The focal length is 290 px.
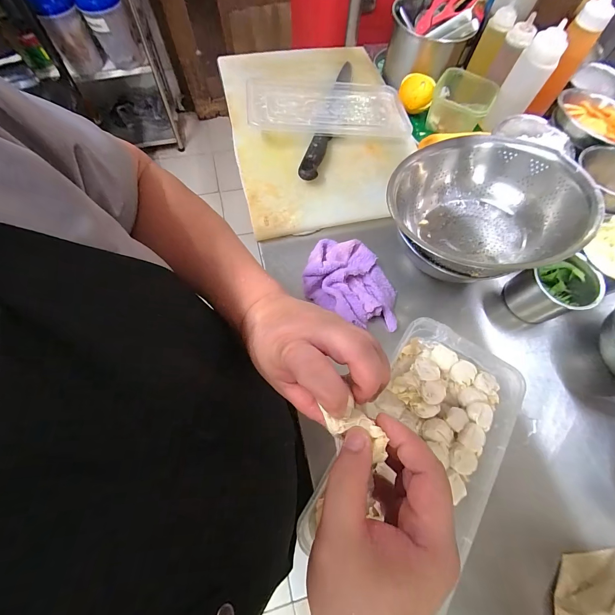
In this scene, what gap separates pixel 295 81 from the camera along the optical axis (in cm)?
62.8

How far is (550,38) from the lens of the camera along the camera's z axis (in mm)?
505

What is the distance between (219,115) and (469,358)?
1.931 meters

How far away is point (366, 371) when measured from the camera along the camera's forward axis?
19.8cm

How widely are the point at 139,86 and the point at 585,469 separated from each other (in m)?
1.966

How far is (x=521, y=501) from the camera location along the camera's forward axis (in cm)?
37.0

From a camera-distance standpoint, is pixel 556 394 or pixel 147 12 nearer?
pixel 556 394

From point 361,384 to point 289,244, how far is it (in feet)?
1.217

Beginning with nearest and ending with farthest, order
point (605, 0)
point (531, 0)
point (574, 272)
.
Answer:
point (574, 272) → point (605, 0) → point (531, 0)

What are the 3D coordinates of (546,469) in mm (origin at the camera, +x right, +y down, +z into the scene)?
(327, 222, 383)

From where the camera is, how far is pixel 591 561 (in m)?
0.336

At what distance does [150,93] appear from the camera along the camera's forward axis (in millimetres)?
1432

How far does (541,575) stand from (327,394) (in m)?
0.425

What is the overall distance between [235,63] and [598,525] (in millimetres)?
1011

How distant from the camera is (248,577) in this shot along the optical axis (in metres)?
0.268

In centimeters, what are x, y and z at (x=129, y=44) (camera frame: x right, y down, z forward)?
(-71.5, -106.0, 123.9)

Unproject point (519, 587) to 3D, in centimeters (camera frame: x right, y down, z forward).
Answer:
(26.1, 34.4, 34.1)

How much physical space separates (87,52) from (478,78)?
4.645 feet

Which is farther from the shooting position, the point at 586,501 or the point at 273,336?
the point at 586,501

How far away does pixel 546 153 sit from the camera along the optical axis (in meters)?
0.422

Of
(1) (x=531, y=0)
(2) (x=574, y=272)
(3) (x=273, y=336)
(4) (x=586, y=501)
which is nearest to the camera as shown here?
(3) (x=273, y=336)

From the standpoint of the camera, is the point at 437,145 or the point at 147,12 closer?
the point at 437,145

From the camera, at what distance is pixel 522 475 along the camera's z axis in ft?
1.249
